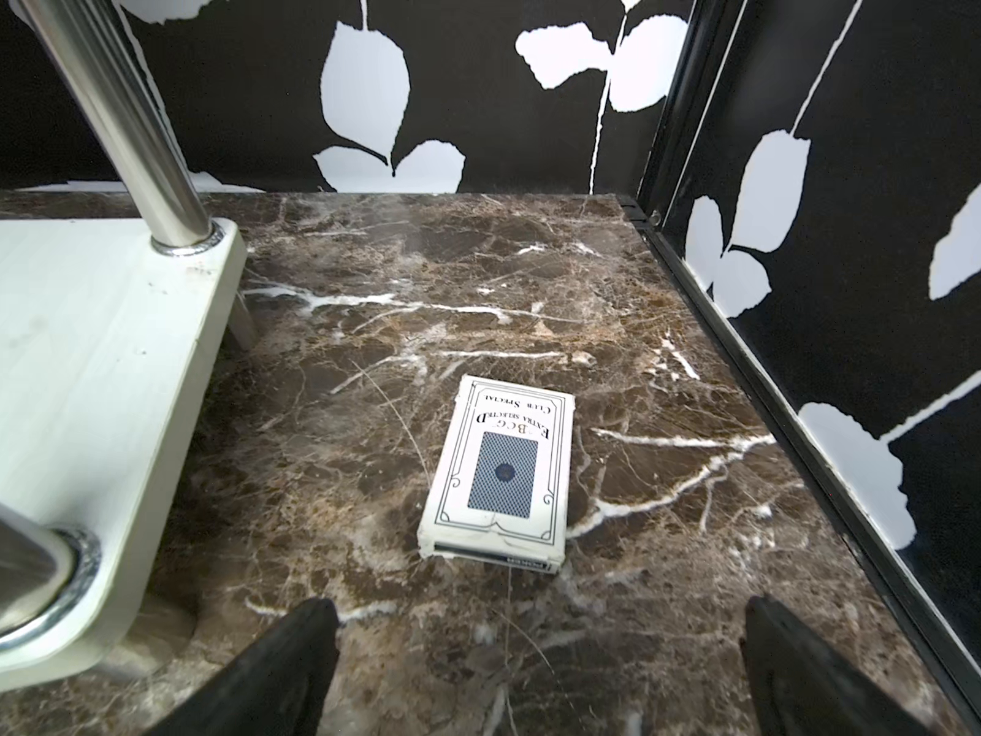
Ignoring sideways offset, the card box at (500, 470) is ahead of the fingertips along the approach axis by 0.099 m.
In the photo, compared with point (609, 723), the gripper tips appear higher.
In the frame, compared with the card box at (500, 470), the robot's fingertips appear lower.
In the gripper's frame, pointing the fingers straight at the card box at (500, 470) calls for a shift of 0.017 m left and 0.040 m down.
